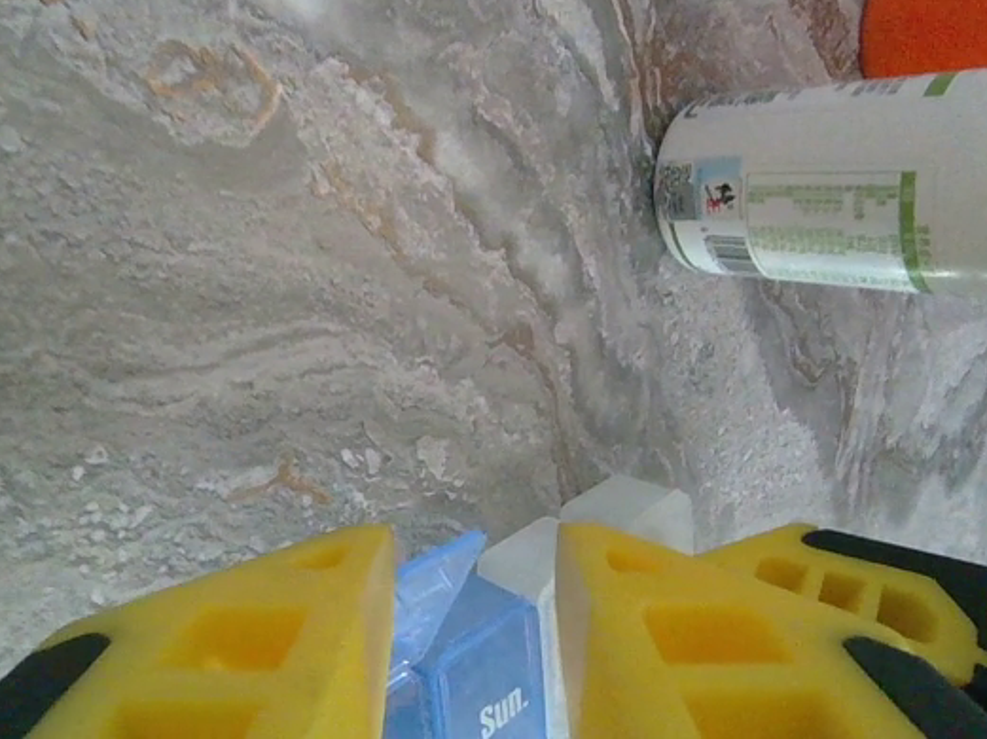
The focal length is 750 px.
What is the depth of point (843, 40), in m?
0.279
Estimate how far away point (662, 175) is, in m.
0.198
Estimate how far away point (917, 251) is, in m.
0.157
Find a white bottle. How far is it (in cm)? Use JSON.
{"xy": [919, 180], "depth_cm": 15.2}
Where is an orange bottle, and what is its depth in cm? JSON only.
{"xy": [974, 10], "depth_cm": 26.0}
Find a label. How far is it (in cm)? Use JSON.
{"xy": [819, 228], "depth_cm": 17.0}
